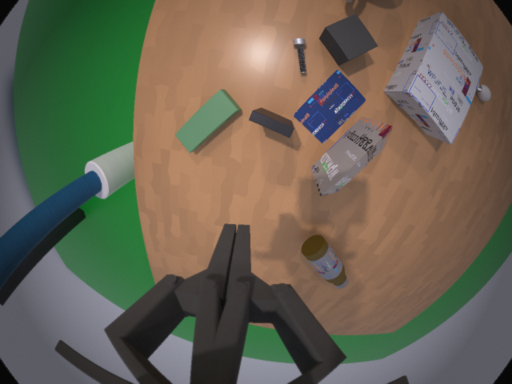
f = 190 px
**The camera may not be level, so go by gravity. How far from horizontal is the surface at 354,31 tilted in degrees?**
0 deg

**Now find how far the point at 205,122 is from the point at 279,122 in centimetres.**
10.6 centimeters

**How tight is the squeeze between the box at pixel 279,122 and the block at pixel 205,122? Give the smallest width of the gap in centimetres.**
2.3 centimeters

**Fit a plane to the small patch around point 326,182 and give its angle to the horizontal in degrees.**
90 deg

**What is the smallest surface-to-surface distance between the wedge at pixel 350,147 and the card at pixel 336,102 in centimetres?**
1.1 centimeters

